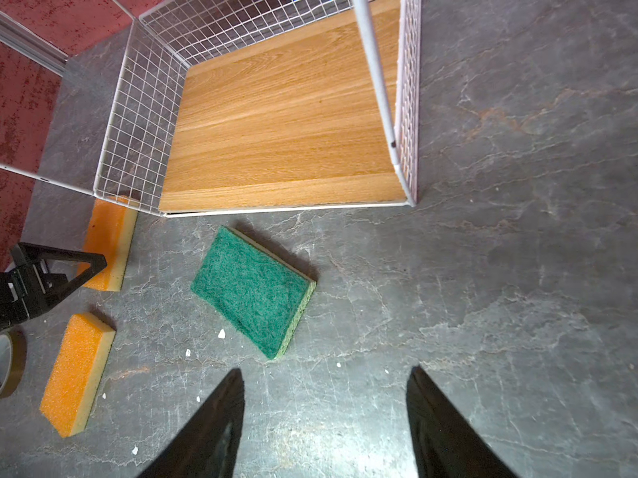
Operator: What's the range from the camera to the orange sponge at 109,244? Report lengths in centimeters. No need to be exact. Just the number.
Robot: 35
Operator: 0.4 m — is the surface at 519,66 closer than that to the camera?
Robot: yes
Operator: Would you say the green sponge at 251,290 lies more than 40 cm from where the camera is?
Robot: no
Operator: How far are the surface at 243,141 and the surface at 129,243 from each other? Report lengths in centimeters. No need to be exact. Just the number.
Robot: 21
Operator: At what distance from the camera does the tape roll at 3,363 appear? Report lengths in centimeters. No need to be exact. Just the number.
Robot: 43
